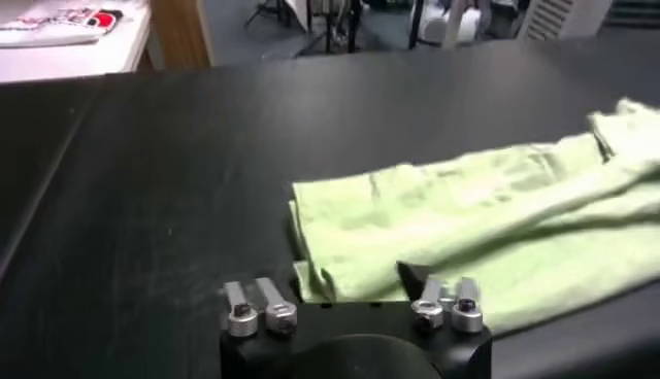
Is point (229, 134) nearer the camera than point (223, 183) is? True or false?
False.
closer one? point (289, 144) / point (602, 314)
point (602, 314)
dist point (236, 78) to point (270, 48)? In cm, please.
242.2
